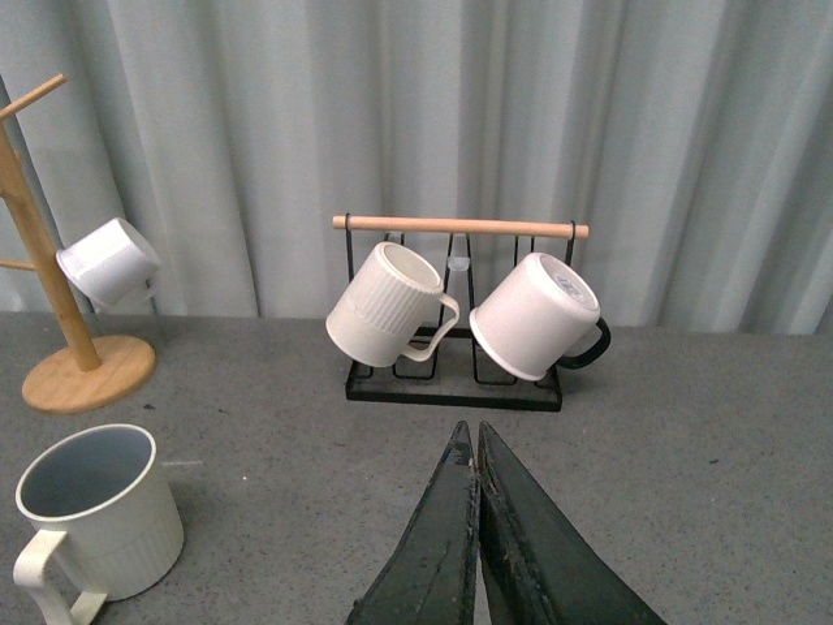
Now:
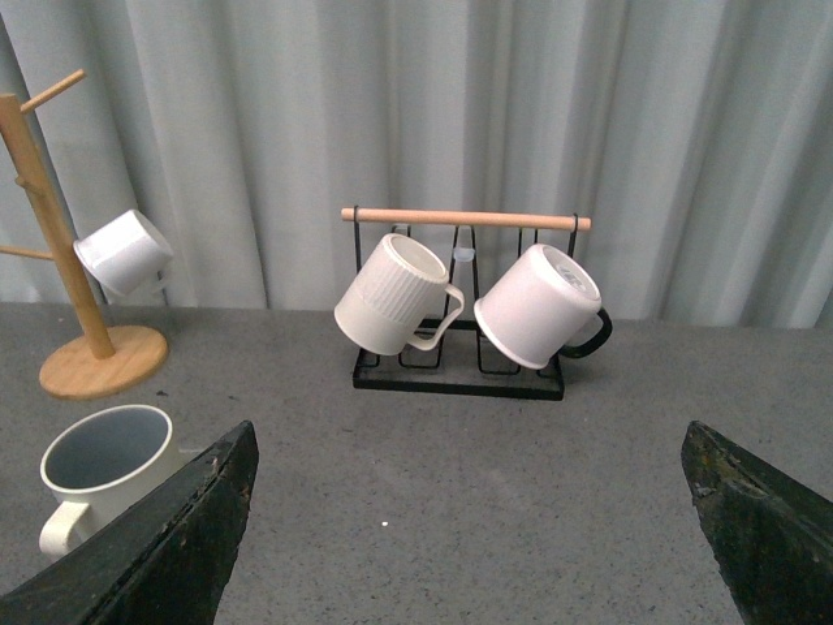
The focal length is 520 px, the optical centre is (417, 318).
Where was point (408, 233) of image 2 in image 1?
[401, 241]
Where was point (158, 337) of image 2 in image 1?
[145, 348]
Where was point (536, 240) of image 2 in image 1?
[533, 247]
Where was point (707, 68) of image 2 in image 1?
[706, 70]
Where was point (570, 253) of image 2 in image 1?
[568, 260]
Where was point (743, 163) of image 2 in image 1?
[743, 167]
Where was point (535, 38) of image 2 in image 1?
[531, 40]
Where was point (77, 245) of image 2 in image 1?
[60, 255]
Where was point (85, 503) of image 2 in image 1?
[63, 531]
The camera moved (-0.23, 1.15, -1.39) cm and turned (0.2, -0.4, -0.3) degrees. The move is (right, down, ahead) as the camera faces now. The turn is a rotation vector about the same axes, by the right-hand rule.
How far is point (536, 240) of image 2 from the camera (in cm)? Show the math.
Same point in image 1: (533, 247)
Lens distortion: small
Corrected for the turn = (533, 247) rotated by (-0.2, 0.4, 0.3) degrees = (537, 249)
Disparity in y = 249 - 240 = 9 px, too small to triangulate
Estimated depth ≈ 55.7 cm
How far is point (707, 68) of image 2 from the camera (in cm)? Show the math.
Same point in image 1: (706, 70)
Lens distortion: small
Corrected for the turn = (706, 70) rotated by (-0.2, 0.4, 0.3) degrees = (712, 73)
Disparity in x = 712 - 707 = 5 px, too small to triangulate
Estimated depth ≈ 53.7 cm
